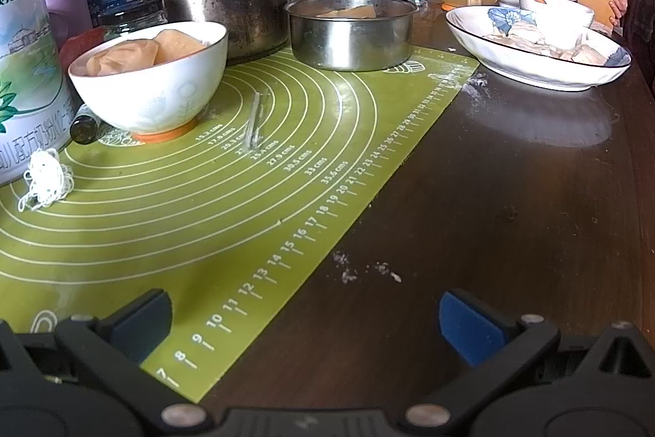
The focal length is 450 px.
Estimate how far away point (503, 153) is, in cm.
29.0
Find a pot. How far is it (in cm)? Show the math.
Pixel: (340, 43)
Opposite edges: (290, 32), (410, 32)
Apparent size = 410 - 290 = 120 px
Real size ≈ 11.7 cm
Depth = focal length × real size / apparent size = 450 × 11.7 / 120 = 43.9 cm
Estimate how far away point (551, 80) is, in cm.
36.4
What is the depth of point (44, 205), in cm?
26.2
